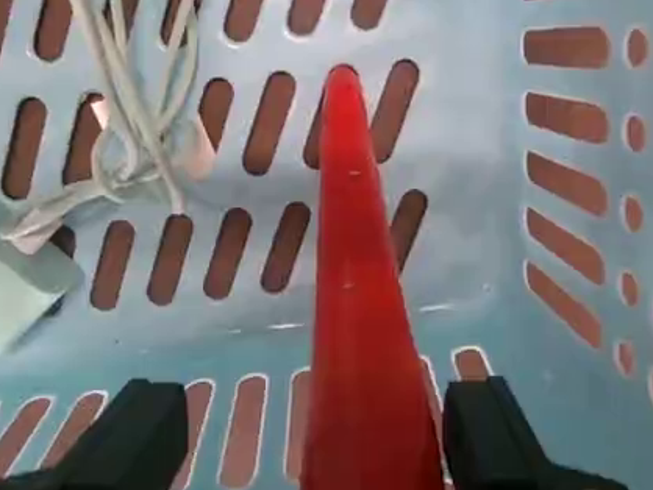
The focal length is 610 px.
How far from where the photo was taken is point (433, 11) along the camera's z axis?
20.2 centimetres

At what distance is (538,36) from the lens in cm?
17.6

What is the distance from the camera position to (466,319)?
235 mm

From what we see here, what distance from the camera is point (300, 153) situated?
21.9cm

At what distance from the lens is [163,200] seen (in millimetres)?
223

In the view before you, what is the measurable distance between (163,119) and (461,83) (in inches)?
4.17

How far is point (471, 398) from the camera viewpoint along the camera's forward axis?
0.410ft

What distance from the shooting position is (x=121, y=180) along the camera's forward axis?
0.21 metres

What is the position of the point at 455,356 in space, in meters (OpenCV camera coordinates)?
(0.046, 0.040, 0.218)

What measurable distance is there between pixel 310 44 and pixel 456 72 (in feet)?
0.17

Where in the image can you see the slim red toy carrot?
(361, 337)

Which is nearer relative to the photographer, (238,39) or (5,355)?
(238,39)

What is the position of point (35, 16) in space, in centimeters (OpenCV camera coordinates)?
(-9.9, -7.8, 20.4)

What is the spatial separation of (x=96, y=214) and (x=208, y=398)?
78 millimetres

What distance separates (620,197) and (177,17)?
14.7cm

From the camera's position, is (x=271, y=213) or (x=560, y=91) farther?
(x=271, y=213)

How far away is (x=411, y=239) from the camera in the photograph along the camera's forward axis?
0.23m
